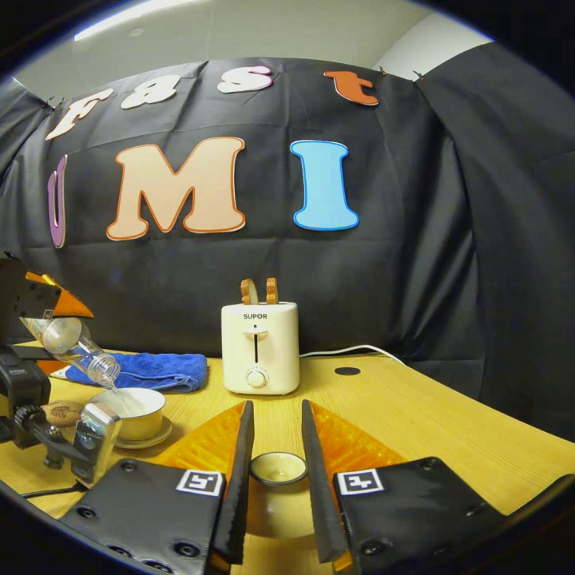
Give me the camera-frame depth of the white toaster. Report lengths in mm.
378 mm.

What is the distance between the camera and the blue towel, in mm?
411 mm.

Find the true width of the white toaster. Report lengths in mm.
122 mm.

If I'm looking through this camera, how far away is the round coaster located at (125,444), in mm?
183 mm.

